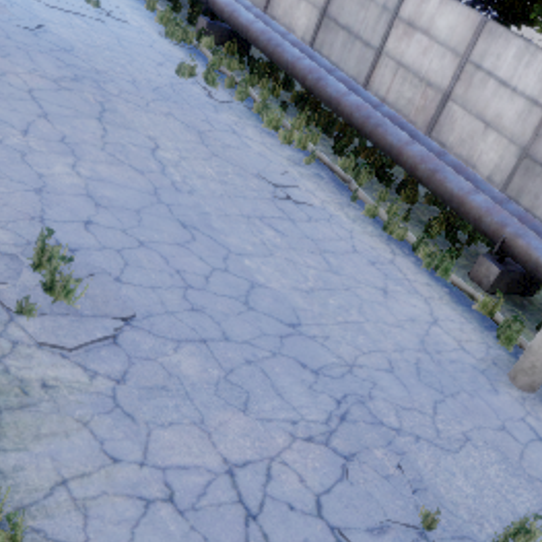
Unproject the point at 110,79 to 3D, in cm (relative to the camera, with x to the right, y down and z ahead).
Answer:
(-300, -347, 1420)

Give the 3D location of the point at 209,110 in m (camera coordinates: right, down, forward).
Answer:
(-1.20, -3.17, 15.15)

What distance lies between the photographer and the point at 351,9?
20.4 metres

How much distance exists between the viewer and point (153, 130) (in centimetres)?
1264

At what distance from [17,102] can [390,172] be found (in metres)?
8.86

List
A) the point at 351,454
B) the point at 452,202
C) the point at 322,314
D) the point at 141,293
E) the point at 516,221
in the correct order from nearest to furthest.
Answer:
the point at 351,454 < the point at 141,293 < the point at 322,314 < the point at 516,221 < the point at 452,202

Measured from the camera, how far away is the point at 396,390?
794cm

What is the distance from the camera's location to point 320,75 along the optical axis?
1667 centimetres

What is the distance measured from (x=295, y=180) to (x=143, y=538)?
9.58 m

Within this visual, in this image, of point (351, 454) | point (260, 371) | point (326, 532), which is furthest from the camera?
point (260, 371)

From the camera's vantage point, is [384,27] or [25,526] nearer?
[25,526]

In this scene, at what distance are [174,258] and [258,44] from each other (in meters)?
11.3

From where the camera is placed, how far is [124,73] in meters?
15.0

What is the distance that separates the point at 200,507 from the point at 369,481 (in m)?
1.84

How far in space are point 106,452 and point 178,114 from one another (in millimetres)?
9706

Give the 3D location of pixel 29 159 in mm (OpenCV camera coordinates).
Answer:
(-3153, -1342, 9681)

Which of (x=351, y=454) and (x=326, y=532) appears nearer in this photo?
(x=326, y=532)

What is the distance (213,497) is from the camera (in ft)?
17.4

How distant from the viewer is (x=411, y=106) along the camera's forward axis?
718 inches

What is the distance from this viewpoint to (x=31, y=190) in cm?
892

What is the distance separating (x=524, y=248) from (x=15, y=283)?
8438mm

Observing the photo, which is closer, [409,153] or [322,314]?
[322,314]

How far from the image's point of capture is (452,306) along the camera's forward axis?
11.0 metres
